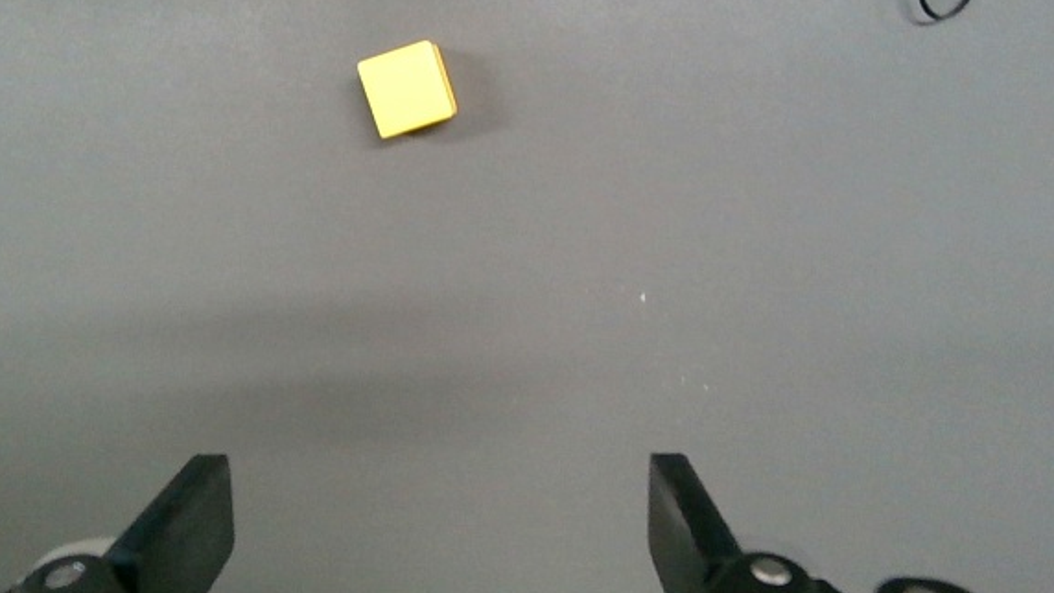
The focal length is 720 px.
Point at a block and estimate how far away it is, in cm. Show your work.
Pixel: (404, 81)
Endpoints: (368, 102), (447, 75)
Size in the image = √((447 - 368)² + (102 - 75)²) = 83 px
Physical size ≈ 5.3 cm
Distance from the camera = focal length × physical size / size in the image = 720 × 5.3 / 83 = 46.0 cm
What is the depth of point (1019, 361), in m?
0.53
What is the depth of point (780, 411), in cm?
54.1
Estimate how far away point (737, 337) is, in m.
0.53
